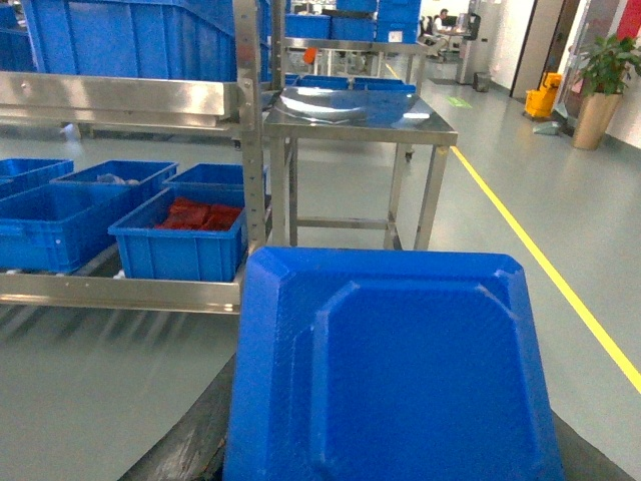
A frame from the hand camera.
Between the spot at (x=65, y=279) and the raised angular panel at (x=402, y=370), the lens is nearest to the raised angular panel at (x=402, y=370).
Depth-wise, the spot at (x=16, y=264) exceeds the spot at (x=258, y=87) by 6.9 inches.
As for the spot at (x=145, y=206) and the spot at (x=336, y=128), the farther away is the spot at (x=145, y=206).
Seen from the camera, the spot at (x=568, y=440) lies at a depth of 2.7 inches.
